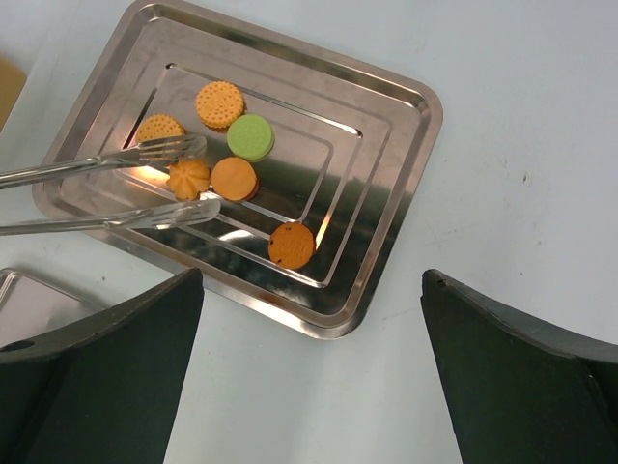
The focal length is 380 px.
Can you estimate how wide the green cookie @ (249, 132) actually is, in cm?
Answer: ~4.4 centimetres
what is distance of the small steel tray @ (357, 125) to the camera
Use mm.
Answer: ~367 millimetres
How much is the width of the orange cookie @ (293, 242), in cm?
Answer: ~4.1 centimetres
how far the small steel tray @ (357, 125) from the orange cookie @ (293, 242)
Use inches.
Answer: ~5.2 inches
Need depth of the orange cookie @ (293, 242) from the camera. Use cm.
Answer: ~34.4 centimetres
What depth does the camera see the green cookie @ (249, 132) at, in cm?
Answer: ~36.4 centimetres
